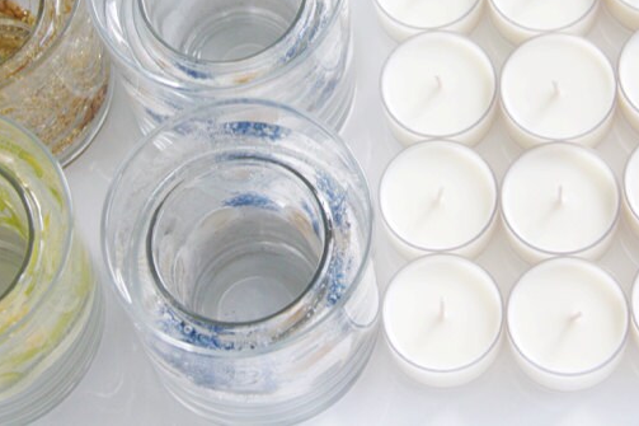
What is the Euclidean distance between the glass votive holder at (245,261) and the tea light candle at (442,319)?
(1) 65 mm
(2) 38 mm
1

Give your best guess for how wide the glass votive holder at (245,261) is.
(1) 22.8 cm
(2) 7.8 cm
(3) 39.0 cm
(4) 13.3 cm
2

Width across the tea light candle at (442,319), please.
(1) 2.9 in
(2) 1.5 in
2

